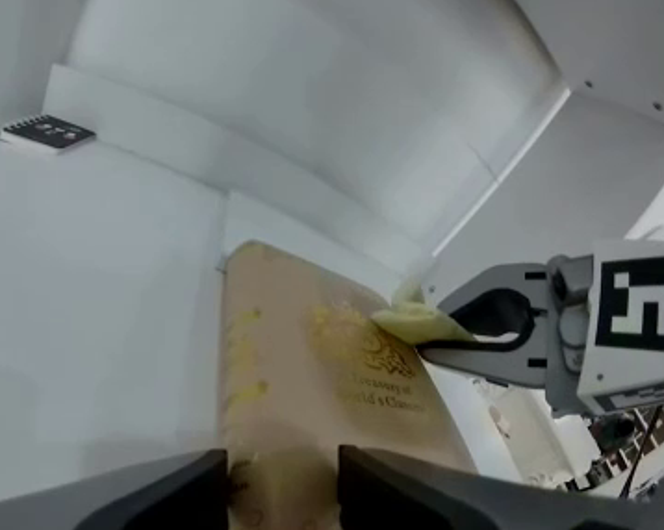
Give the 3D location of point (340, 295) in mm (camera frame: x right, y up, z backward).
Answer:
(6, -20, -188)

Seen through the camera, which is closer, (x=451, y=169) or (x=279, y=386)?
(x=279, y=386)

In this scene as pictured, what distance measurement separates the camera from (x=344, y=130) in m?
0.415

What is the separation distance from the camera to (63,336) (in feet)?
0.329

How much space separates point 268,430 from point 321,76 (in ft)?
1.396

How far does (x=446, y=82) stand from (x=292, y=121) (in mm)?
249

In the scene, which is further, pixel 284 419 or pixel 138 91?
pixel 138 91

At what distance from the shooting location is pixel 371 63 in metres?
0.373

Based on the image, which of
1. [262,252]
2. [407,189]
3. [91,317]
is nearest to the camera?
[91,317]

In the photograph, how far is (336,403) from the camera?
0.120m

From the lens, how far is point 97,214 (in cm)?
18.6

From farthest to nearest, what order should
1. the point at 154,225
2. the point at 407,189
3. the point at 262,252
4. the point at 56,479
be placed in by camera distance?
the point at 407,189, the point at 154,225, the point at 262,252, the point at 56,479

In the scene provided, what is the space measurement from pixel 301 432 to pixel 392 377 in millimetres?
70

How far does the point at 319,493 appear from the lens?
0.280ft

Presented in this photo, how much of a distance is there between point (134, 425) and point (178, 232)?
0.609 ft

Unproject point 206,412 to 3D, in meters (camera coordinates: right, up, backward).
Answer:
(-0.065, -0.078, -0.125)

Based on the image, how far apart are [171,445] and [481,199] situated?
1.983 feet

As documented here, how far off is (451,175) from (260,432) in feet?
1.735

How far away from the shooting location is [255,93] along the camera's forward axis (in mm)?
353

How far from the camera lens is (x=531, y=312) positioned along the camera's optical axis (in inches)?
7.53

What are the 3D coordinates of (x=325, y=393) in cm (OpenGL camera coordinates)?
(-0.2, -5.9, -12.0)

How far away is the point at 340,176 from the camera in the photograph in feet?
1.477

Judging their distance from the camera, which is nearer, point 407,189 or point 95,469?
point 95,469
